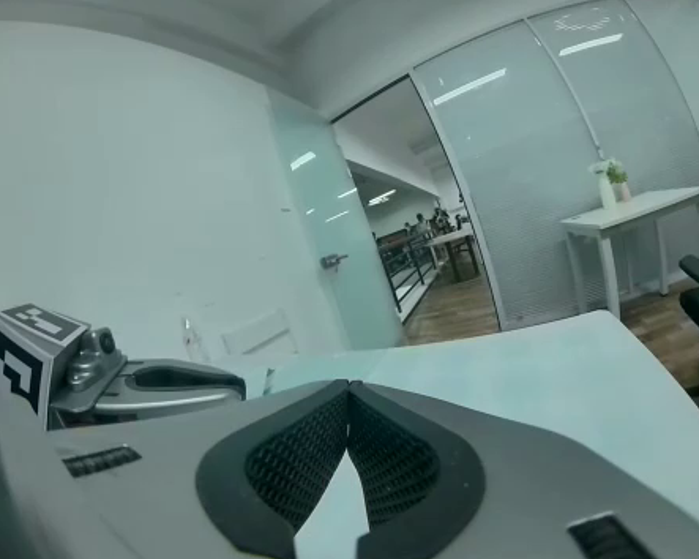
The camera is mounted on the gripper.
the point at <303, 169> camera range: 157cm
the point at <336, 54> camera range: 177cm
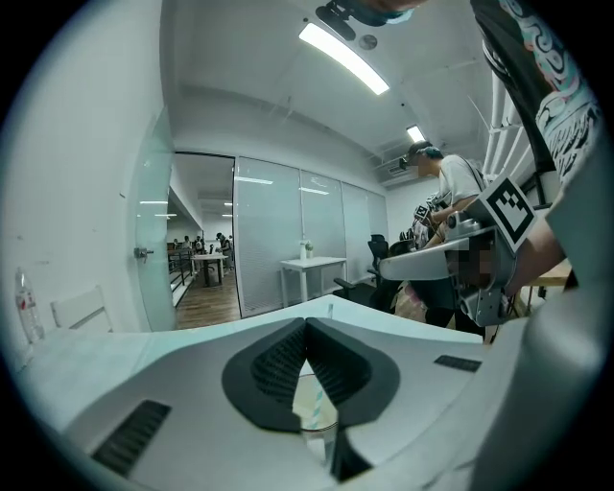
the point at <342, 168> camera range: 315cm
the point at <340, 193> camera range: 304cm
